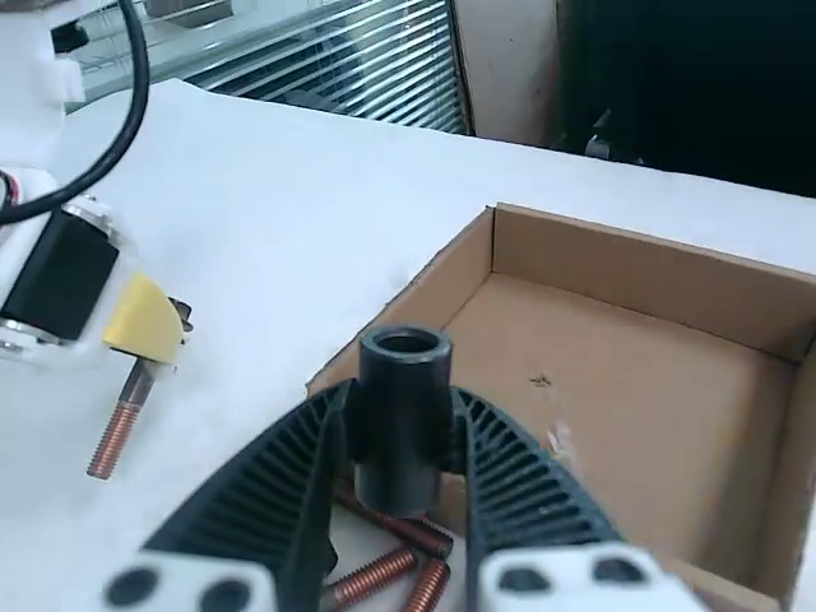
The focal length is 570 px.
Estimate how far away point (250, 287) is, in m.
0.314
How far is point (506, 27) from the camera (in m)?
1.273
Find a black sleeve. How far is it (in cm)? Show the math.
Position in the image: (404, 384)
Edge pixels: (361, 418), (453, 424)
Apparent size = √((453 - 361)² + (424 - 418)²) = 92 px
Physical size ≈ 1.9 cm
Depth = focal length · physical size / apparent size = 570 · 1.9 / 92 = 11.8 cm
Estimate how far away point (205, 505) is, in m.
0.089
